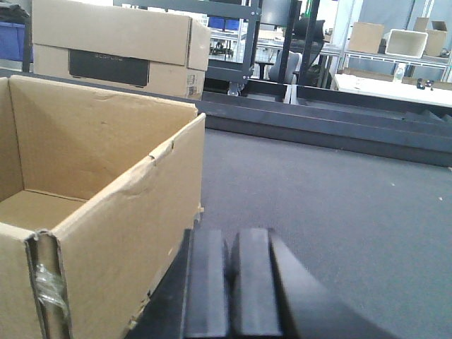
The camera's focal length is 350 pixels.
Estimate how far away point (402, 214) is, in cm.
67.5
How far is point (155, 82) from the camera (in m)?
1.073
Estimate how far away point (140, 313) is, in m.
0.365
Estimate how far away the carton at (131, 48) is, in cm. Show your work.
True size ≈ 53.2 cm
Edge pixels: (33, 34), (207, 60)
Size in pixels = sqrt((207 - 33)^2 + (60 - 34)^2) = 176 px
Distance = focal length * true size / size in pixels = 350 * 53.2 / 176 = 105.8 cm
